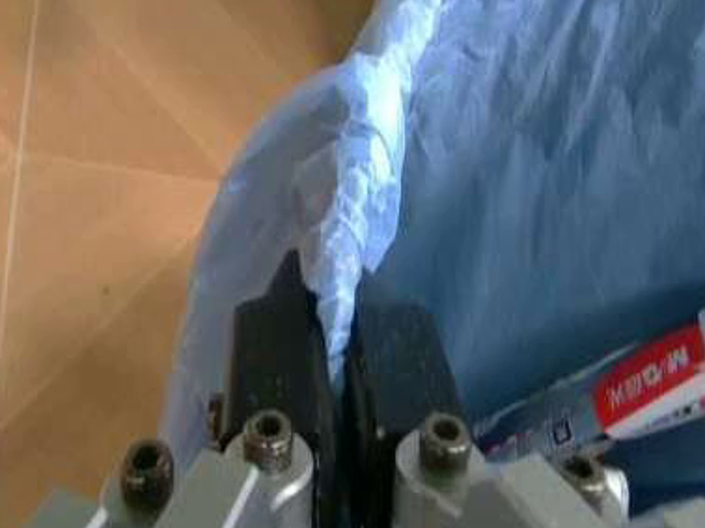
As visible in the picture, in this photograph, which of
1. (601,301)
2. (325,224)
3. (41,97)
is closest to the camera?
(325,224)

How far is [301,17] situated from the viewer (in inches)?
29.55

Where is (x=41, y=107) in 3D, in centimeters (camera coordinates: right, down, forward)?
(-28.4, -10.8, 52.2)

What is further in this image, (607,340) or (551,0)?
(607,340)

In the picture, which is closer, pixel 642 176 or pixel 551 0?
pixel 551 0

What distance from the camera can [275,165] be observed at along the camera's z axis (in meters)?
0.12

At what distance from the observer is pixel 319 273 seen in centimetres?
9.9

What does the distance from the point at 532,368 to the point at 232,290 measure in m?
0.15

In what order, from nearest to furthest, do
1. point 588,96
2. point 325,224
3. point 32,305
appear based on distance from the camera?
point 325,224, point 588,96, point 32,305

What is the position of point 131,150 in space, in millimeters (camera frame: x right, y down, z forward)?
(-207, -80, 546)

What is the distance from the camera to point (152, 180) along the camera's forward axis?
541 millimetres

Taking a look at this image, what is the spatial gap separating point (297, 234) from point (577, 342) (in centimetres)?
15.0

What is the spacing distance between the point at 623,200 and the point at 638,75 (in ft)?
0.11

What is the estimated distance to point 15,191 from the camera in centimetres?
47.4

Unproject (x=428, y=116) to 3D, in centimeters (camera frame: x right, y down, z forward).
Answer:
(2.1, -3.1, 17.5)

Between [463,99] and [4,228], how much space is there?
41.8 centimetres

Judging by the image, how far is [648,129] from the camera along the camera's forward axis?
192 mm

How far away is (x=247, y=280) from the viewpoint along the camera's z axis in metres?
0.12

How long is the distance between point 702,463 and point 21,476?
38.5 centimetres

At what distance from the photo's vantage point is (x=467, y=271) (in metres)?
0.22

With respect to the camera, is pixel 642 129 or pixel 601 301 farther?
pixel 601 301

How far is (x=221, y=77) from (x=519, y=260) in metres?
0.49

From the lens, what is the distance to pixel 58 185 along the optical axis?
495 millimetres
